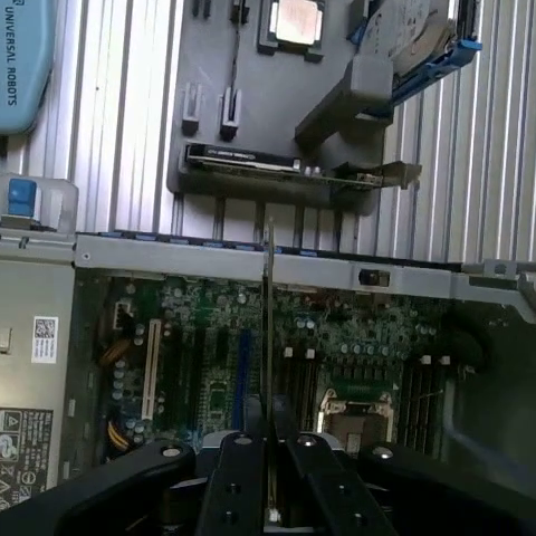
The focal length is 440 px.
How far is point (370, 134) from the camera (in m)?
0.434
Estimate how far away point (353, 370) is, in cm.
41.4
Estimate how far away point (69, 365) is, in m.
0.248
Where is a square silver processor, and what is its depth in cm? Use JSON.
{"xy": [295, 19], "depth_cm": 40.9}
